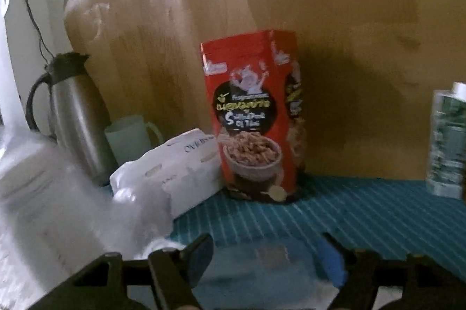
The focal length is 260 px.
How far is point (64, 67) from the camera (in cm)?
33.1
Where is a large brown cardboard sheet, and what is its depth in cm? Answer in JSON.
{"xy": [386, 27], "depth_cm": 24.2}
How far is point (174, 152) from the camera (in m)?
0.297
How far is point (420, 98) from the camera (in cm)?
26.9
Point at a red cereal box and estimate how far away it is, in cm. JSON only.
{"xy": [252, 72], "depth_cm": 23.5}
